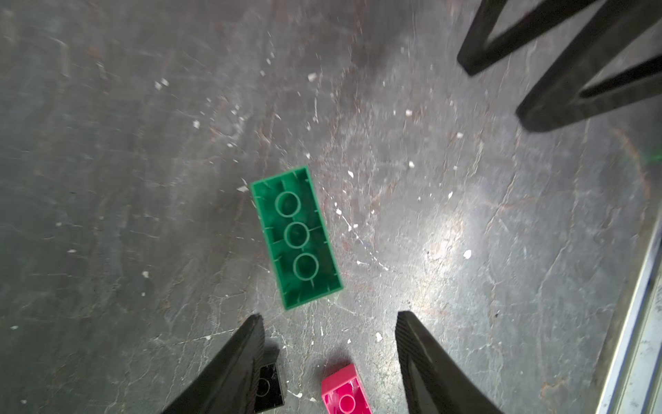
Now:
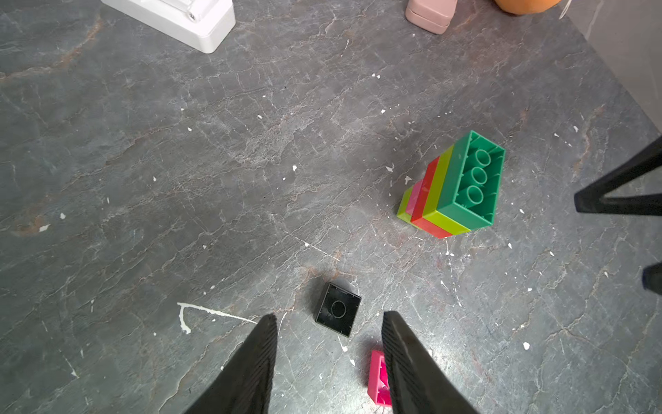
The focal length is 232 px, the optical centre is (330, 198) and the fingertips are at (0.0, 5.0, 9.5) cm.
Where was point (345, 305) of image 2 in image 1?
[267, 380]
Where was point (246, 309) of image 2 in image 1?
out of view
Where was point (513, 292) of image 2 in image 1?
[434, 211]
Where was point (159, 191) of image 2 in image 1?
out of view
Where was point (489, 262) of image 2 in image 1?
[397, 201]
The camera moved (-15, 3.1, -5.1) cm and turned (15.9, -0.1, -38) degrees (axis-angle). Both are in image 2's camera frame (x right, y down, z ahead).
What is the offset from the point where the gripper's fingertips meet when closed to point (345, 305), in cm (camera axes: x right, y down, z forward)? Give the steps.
Match in image 1: (267, 380)
Lens distortion: small
With the camera's turn undone = (267, 380) rotated by (-15.9, 0.1, 38) degrees = (101, 398)
Parallax in x = 101 - 345 = -244 px
Pixels from centre = 101 - 330 = -229 px
Depth = (focal length * move right - pixels from centre * move ahead) / parallax = (232 * (-15) - (-229) * (-5.1)) / (-244) = (-3480 - 1167.9) / (-244) = -4647.9 / (-244) = 19.0 cm
Right of the camera: about 1.2 cm
Down from the camera: about 8.3 cm
From the fingertips = (right, down, depth) - fingertips = (1.2, 8.3, 19.0) - (0.0, 5.0, 9.5) = (1.2, 3.3, 9.5) cm
Between the fingers? no
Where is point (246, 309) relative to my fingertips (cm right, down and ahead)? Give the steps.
Match in image 1: out of view, so can't triangulate
Estimated depth: about 20.3 cm
Right of the camera: about -7.4 cm
Down from the camera: about 9.2 cm
From the fingertips = (right, down, depth) - fingertips = (-7.4, 9.2, 20.3) - (0.0, 5.0, 9.5) = (-7.4, 4.2, 10.8) cm
Between the fingers? no
